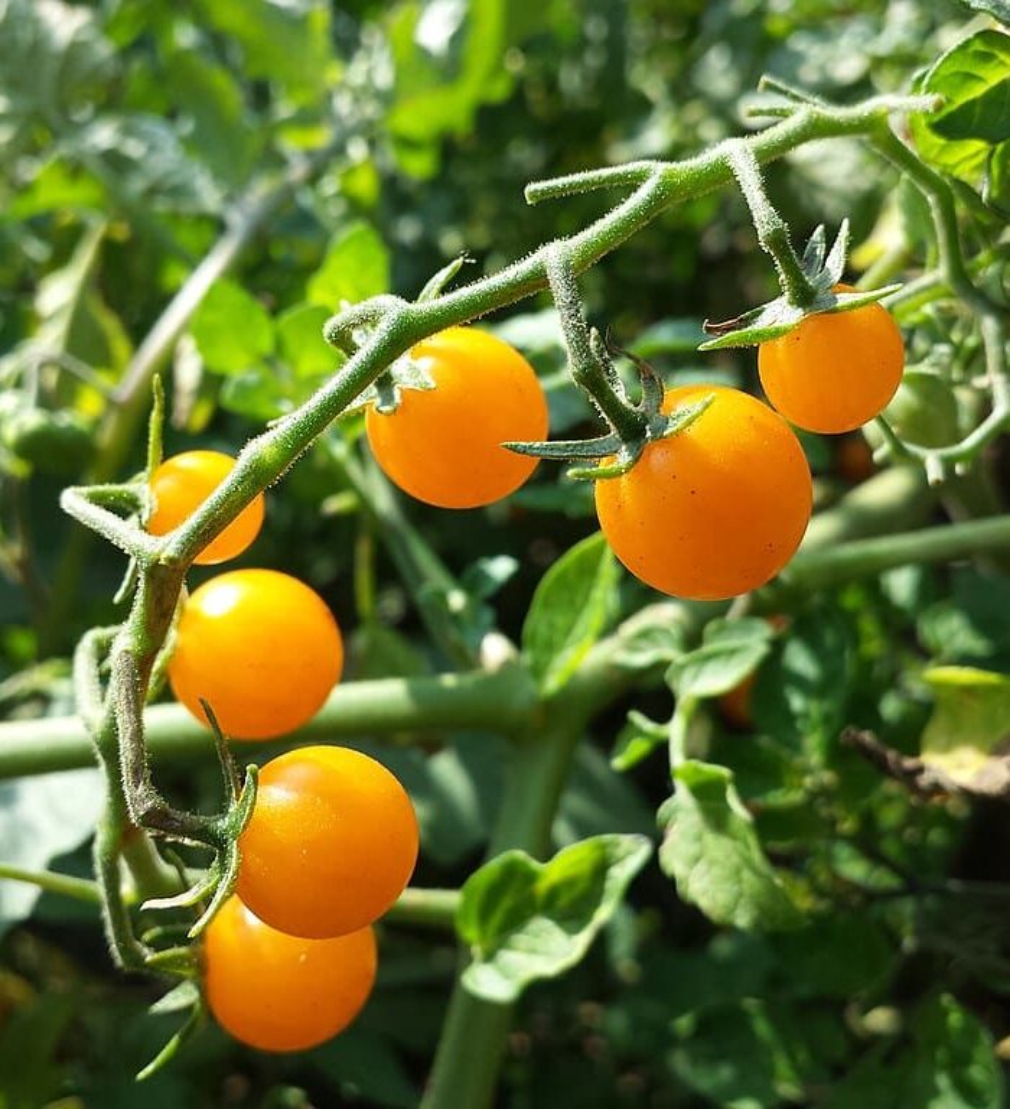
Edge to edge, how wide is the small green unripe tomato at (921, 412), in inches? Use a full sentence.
The small green unripe tomato at (921, 412) measures 0.4 inches across.
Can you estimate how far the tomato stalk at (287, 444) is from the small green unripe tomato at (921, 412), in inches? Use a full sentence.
The distance from the small green unripe tomato at (921, 412) to the tomato stalk at (287, 444) is 3.2 inches.
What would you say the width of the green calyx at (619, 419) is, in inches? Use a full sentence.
The green calyx at (619, 419) has a width of 0.6 inches.
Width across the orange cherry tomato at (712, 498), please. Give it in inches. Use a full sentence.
The width of the orange cherry tomato at (712, 498) is 0.8 inches.
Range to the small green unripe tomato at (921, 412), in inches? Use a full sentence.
The distance between the camera and the small green unripe tomato at (921, 412) comes out to 9.1 inches.
